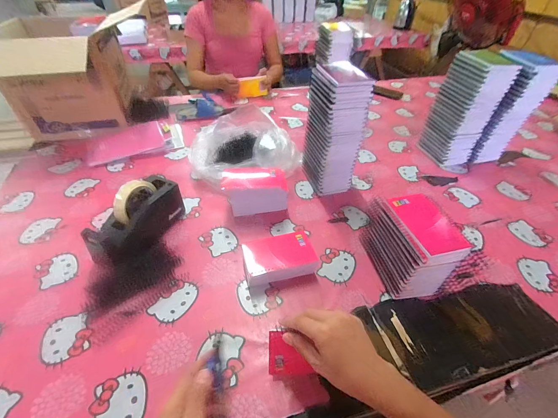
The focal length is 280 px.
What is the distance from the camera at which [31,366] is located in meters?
0.424

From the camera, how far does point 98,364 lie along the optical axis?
42.9 cm

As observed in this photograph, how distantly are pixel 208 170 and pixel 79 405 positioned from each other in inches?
20.40

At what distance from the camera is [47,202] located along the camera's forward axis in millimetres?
705

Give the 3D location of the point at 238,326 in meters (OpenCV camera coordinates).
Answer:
(-0.071, 0.204, 0.475)

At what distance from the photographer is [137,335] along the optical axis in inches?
18.21

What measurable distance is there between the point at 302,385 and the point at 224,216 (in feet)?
1.321

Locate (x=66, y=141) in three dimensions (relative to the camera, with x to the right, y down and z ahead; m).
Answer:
(-0.724, -0.230, 0.936)

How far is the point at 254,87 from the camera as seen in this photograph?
1.201 meters

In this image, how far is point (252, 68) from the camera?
142.7 centimetres

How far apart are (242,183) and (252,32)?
1.050 m

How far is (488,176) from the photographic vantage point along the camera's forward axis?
0.838 metres

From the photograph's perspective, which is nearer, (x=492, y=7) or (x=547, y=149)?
(x=547, y=149)

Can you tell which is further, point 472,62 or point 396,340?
point 472,62

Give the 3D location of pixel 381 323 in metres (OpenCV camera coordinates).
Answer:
(0.180, 0.202, 0.485)

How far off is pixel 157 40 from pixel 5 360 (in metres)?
2.527

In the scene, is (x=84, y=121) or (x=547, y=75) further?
(x=84, y=121)

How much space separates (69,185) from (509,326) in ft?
3.494

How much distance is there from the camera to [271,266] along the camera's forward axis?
0.565 metres

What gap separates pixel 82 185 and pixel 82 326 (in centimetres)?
43.8

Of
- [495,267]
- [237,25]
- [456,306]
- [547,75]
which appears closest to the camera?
[456,306]

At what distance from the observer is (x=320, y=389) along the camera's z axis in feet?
1.343

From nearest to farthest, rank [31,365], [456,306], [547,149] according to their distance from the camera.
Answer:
[31,365] < [456,306] < [547,149]
